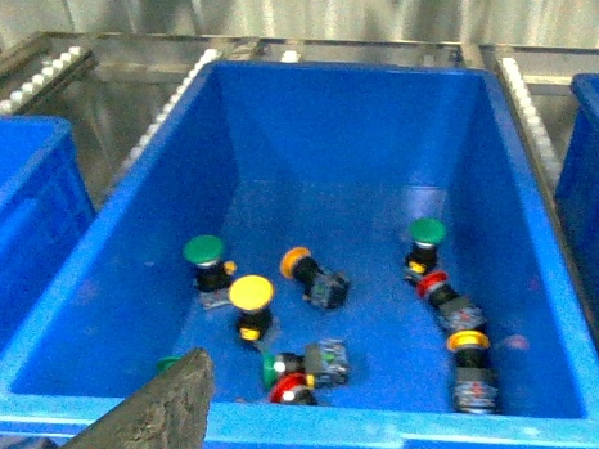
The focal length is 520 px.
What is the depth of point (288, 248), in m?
0.641
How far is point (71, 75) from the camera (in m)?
0.967
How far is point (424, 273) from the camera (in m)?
0.596
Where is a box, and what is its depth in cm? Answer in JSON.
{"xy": [27, 212], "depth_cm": 44.8}
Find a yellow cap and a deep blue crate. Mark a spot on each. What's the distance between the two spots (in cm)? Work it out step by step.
Yellow cap: at (250, 292), depth ≈ 49.8 cm
Deep blue crate: at (275, 157), depth ≈ 74.7 cm
Difference across the image ≈ 18.0 cm
Depth difference = 74.7 − 49.8 = 24.9 cm
Straight-line distance = √(difference across the image² + depth difference²) = √(18.0² + 24.9²) = 30.7 cm
